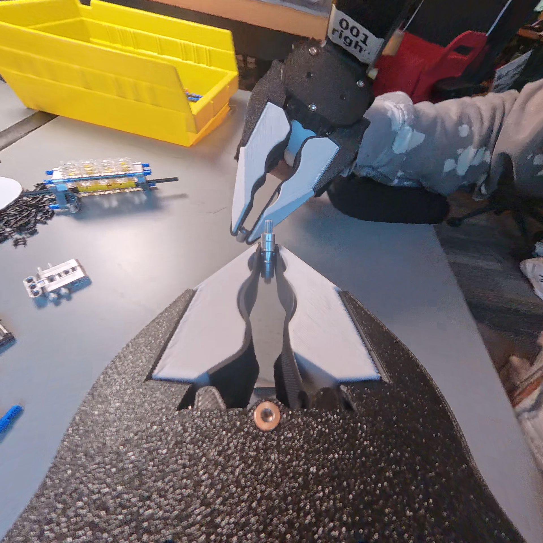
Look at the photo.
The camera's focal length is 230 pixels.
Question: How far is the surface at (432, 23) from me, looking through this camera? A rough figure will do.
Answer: About 90 cm.

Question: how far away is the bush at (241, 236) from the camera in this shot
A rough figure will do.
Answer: About 18 cm.

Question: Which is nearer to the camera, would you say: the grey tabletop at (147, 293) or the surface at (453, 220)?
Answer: The grey tabletop at (147, 293).

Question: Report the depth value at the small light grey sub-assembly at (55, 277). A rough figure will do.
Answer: About 20 cm.

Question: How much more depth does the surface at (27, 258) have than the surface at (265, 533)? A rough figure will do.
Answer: About 17 cm.

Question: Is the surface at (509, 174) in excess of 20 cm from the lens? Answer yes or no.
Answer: Yes.

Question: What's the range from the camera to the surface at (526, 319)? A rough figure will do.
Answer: About 112 cm.

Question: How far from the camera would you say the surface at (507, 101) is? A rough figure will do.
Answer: About 28 cm.

